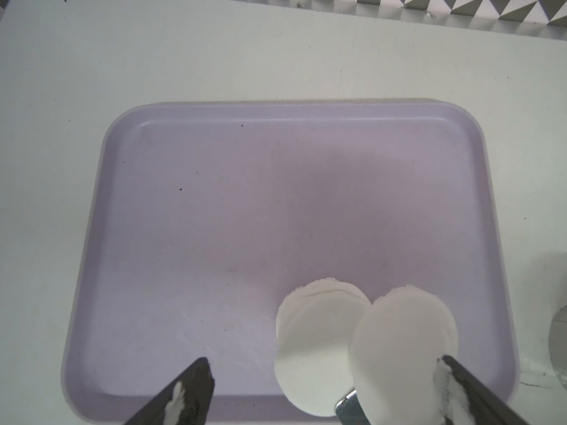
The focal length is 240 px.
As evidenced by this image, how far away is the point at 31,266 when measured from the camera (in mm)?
221

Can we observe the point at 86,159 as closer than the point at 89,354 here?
No

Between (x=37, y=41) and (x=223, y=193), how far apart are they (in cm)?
27.0

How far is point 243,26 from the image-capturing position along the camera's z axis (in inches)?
10.60

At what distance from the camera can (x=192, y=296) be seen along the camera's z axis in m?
0.195

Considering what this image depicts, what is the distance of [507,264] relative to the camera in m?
0.173

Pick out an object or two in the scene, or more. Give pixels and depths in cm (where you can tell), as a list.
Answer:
- dumpling wrappers (312, 338)
- lilac tray (209, 184): 22.0 cm

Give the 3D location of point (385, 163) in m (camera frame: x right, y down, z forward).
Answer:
(0.092, -0.041, 0.208)

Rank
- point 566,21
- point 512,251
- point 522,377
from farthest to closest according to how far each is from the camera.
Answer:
point 566,21, point 512,251, point 522,377

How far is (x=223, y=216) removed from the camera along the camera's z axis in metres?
0.210

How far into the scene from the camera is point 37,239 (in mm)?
227

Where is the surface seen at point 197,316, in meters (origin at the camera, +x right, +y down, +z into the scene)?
(-0.066, 0.077, 0.190)

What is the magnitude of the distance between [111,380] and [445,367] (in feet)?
0.731

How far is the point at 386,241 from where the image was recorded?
0.621ft

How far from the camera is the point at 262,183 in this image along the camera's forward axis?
0.215 meters

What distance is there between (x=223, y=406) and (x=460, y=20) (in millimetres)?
409

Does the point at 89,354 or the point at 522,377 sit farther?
the point at 89,354

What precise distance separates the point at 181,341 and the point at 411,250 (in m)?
0.193
